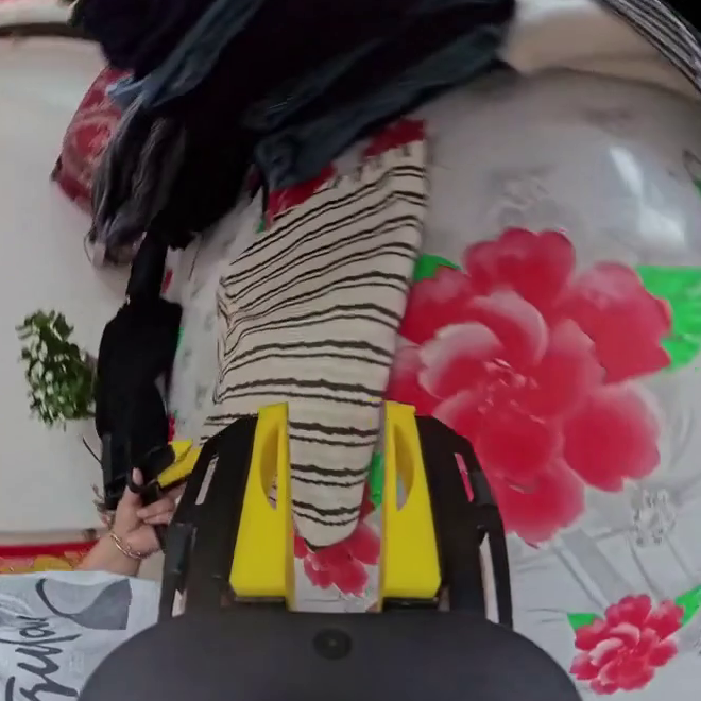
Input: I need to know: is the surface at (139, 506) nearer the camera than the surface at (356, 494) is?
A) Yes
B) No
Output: B) No
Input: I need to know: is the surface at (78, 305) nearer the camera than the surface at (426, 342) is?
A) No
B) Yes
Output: A) No
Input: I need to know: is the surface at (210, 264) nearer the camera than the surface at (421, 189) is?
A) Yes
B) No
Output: B) No
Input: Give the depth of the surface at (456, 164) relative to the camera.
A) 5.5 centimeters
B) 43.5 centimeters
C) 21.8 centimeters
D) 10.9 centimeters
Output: C) 21.8 centimeters
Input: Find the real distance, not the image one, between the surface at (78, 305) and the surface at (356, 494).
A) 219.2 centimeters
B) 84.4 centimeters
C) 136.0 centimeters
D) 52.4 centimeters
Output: C) 136.0 centimeters
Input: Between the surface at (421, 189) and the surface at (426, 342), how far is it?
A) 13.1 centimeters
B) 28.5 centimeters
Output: A) 13.1 centimeters
